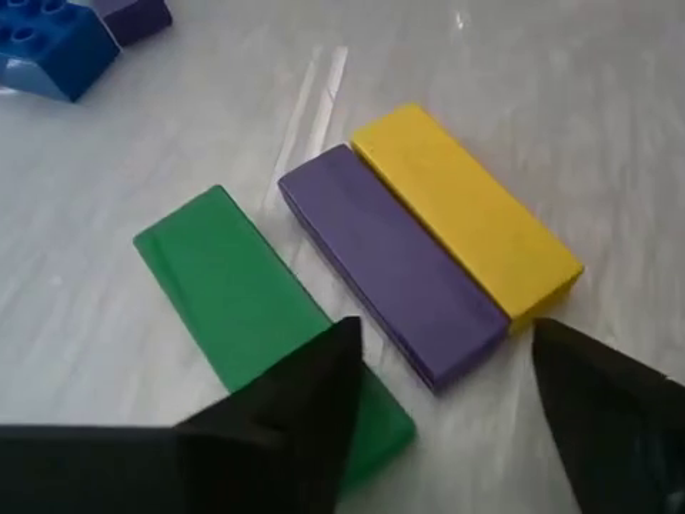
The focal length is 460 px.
[request] In terms of distance to the camera, which is greater: the purple block located at (391, 269) or point (273, 466)?
(1) point (273, 466)
(2) the purple block located at (391, 269)
[reply] 2
[request] Seen from the camera, which is farther off, the yellow block located at (463, 224) or point (123, 200)?
(1) point (123, 200)
(2) the yellow block located at (463, 224)
[reply] 1
[request] How far is the green block located at (253, 306) from me, looking through this camera?
(1) 12 centimetres
(2) 7 centimetres
[reply] 1
[request] need distance point (614, 180) to the green block located at (253, 306)
(1) 12 centimetres
(2) 7 centimetres
[reply] 1
[request] What is the depth value of point (370, 334)?
(1) 13 centimetres
(2) 19 centimetres
(3) 9 centimetres
(4) 6 centimetres
[reply] 1
[request] What is the depth value of point (167, 374)?
(1) 10 centimetres
(2) 14 centimetres
[reply] 2
[request] What is the direct line distance between the yellow block located at (463, 224) and point (123, 200)?
(1) 5 centimetres
(2) 3 centimetres
(3) 8 centimetres
(4) 12 centimetres
[reply] 4
[request] Which one is less deep in the scene, point (14, 397) or point (50, 254)?
(1) point (50, 254)
(2) point (14, 397)
[reply] 2
